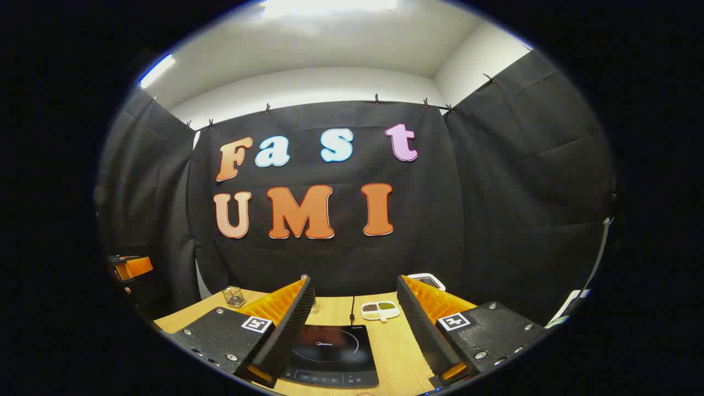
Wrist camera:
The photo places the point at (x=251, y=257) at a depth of 86 cm.
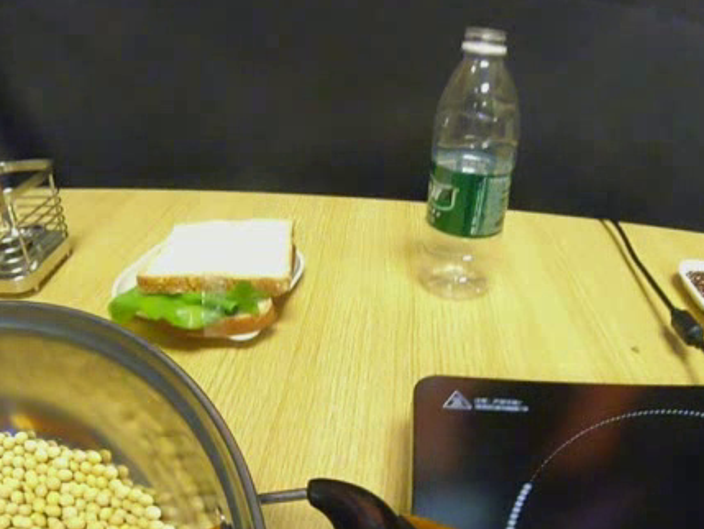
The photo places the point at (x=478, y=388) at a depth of 26 cm.
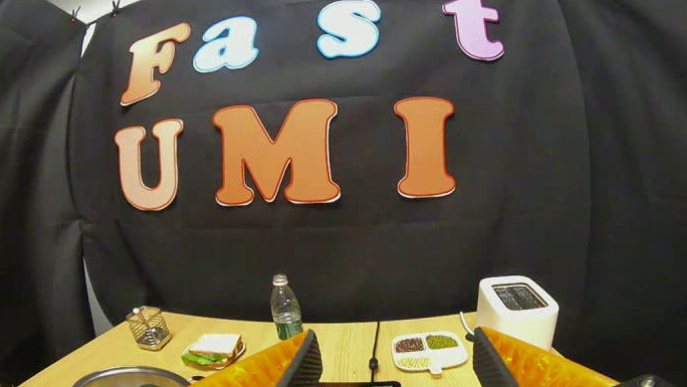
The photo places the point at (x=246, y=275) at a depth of 90 cm.
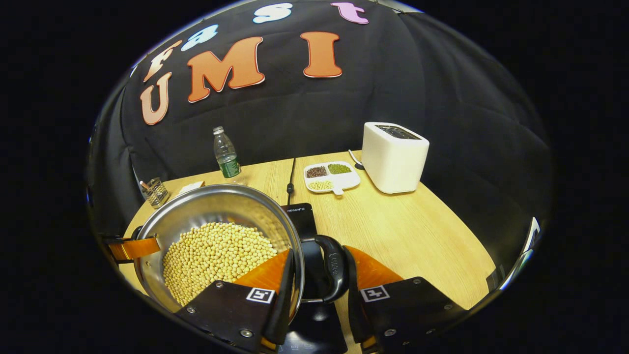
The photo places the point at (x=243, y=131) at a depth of 59 cm.
